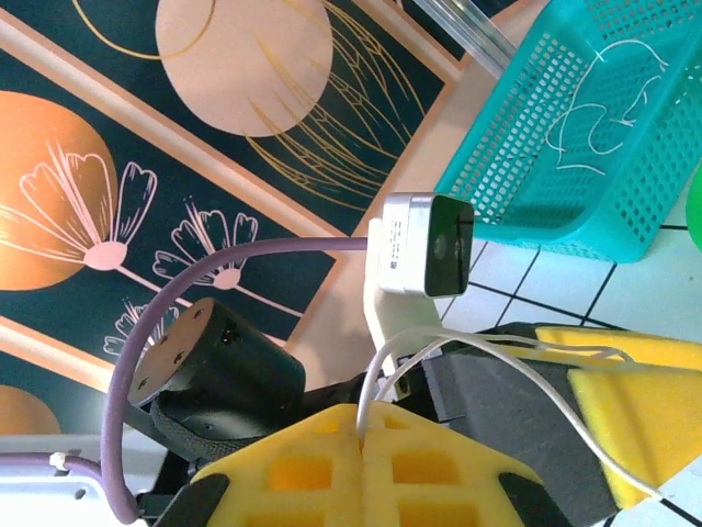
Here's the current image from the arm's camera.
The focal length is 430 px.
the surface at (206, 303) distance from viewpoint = 198 mm
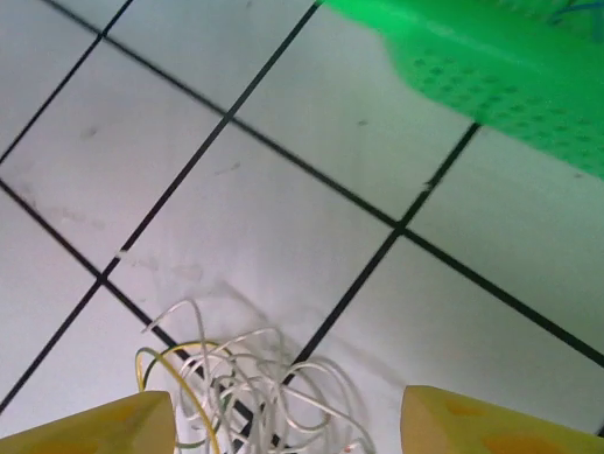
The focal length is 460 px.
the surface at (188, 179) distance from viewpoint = 222 mm
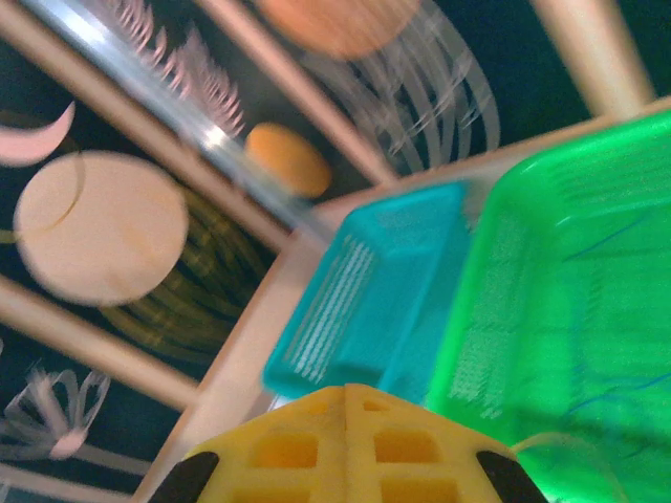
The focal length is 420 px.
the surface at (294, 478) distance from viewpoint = 58 mm
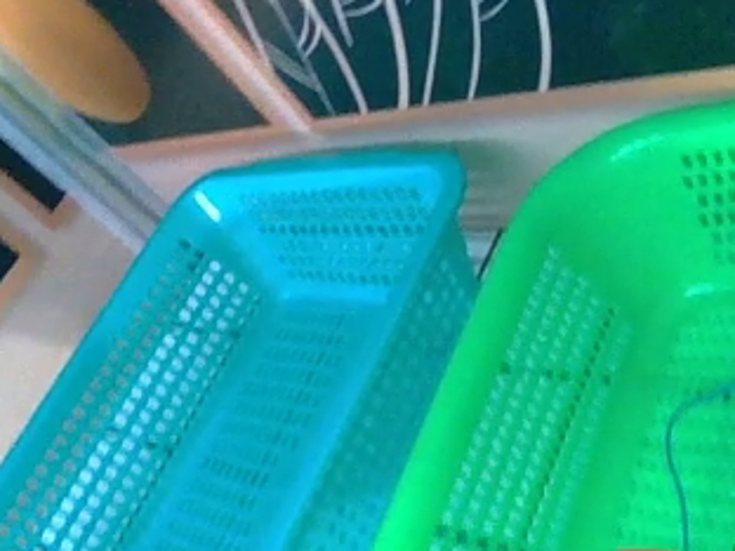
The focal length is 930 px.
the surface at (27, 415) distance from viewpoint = 779 mm
